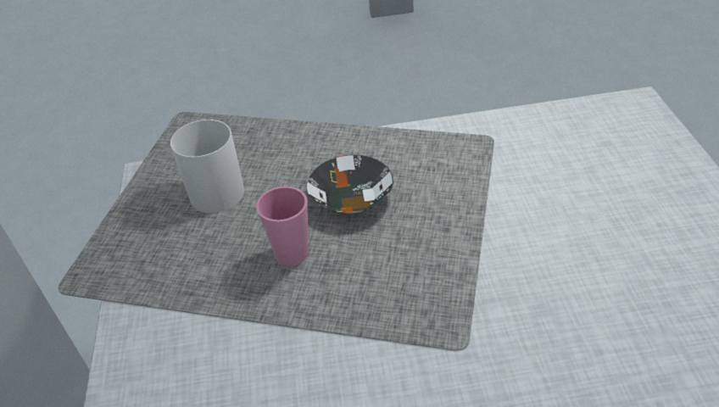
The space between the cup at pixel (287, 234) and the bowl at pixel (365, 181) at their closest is 0.044 m.
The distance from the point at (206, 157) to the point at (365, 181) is 0.244 m.
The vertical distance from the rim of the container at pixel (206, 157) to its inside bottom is 0.107 m.
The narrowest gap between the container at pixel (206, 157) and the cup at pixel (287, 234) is 0.106 m.
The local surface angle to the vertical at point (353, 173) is 45 deg.
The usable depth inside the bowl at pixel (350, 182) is 0.029 m.
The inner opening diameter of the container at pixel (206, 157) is 0.085 m.
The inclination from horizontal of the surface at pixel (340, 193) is 0 deg.
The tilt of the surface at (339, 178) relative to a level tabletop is 44 deg.
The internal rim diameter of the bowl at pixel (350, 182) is 0.124 m.
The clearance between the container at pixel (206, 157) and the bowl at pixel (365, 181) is 0.105 m.
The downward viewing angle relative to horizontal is 43 deg.
